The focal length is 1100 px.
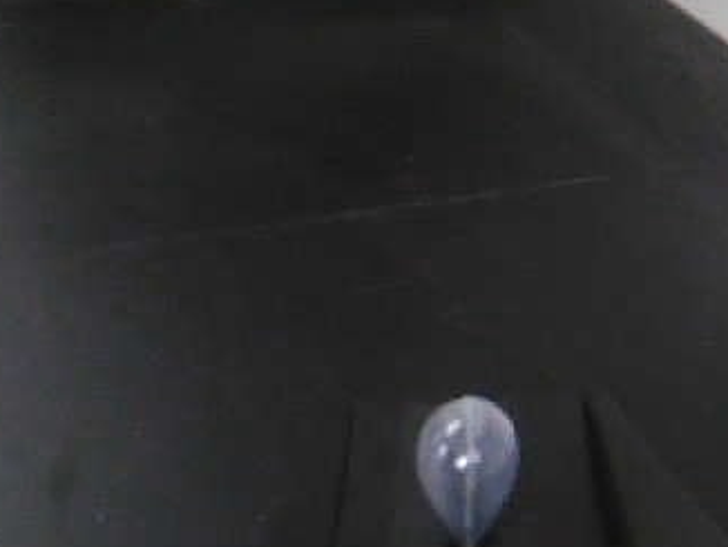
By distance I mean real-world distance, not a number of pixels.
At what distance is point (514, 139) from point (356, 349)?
23.8 cm

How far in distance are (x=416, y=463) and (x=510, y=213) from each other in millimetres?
560

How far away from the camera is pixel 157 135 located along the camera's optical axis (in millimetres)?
696

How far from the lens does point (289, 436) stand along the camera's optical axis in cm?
50.5

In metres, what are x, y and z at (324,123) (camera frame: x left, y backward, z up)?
(0.026, -0.724, 0.098)

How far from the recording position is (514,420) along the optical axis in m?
0.115

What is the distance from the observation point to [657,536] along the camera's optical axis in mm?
91

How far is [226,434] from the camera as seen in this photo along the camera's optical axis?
19.83 inches

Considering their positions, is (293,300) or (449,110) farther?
(449,110)

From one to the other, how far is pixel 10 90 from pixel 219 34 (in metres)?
0.161

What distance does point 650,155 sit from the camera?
0.724 meters

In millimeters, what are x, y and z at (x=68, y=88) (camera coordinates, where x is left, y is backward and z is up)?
(192, -737, 122)

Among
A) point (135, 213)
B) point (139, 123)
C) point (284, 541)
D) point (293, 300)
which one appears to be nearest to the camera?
point (284, 541)

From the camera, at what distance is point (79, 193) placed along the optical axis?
2.101 ft

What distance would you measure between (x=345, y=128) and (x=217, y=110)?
0.275 feet

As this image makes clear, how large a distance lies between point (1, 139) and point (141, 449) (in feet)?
0.888

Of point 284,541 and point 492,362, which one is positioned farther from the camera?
point 492,362

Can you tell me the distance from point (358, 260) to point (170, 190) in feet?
0.399

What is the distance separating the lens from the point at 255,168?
0.674 meters

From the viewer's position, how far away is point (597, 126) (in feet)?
2.464

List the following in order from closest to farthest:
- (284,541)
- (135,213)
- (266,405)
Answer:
(284,541) < (266,405) < (135,213)

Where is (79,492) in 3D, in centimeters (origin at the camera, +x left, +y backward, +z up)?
(11.5, -47.3, -8.9)

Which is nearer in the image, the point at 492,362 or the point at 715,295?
the point at 492,362
